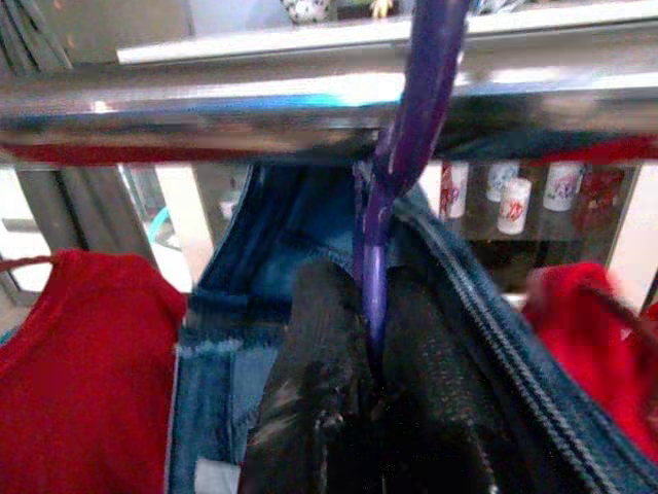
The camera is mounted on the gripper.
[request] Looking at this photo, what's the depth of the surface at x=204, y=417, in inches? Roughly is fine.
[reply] About 8 inches
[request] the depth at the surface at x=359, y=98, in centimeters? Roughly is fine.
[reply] About 8 centimeters
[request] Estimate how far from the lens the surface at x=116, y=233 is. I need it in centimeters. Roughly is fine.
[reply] About 107 centimeters
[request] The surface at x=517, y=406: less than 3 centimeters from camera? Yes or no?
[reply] No
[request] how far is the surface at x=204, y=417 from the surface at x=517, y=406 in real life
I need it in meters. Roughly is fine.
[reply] About 0.17 meters
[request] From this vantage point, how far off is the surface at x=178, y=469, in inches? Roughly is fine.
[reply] About 8 inches
